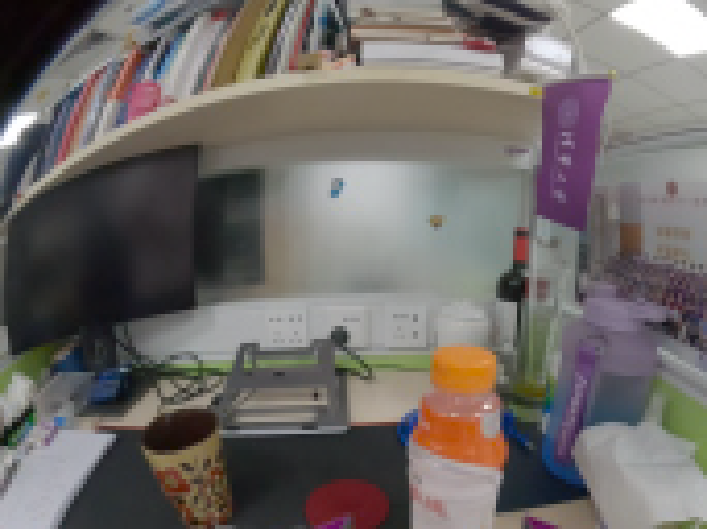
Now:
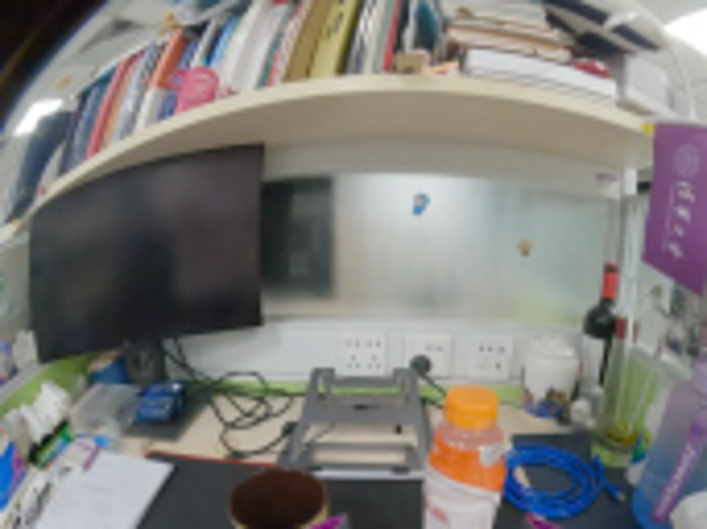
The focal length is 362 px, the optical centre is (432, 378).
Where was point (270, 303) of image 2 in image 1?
[204, 287]
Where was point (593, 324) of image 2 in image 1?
[505, 287]
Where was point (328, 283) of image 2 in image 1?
[257, 267]
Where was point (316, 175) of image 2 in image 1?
[245, 169]
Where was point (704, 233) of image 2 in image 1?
[583, 173]
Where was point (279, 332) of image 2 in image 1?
[212, 315]
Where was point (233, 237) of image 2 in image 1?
[171, 228]
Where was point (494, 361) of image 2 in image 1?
[410, 330]
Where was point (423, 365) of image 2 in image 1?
[341, 336]
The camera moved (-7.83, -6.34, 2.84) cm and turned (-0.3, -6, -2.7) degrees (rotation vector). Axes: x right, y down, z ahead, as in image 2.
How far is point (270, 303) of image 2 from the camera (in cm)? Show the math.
Match in image 1: (204, 287)
Lens distortion: too large to triangulate
Depth by eye: about 62.0 cm
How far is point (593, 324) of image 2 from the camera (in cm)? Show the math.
Match in image 1: (505, 287)
Lens distortion: too large to triangulate
Depth by eye: about 59.1 cm
